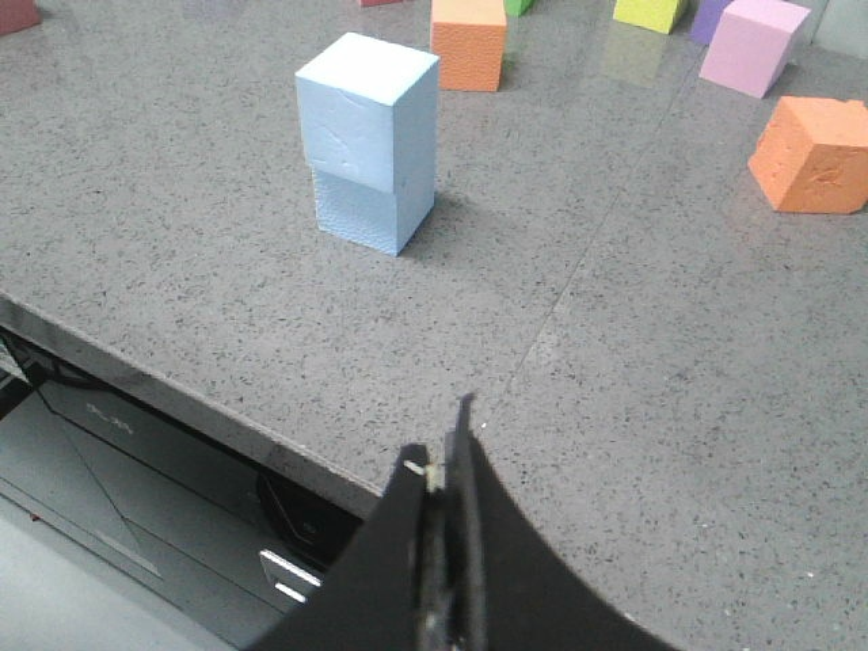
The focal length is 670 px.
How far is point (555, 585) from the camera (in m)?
0.072
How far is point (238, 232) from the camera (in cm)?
45.0
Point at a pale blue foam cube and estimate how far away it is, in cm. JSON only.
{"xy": [369, 91], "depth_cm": 35.5}
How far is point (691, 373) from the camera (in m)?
0.388
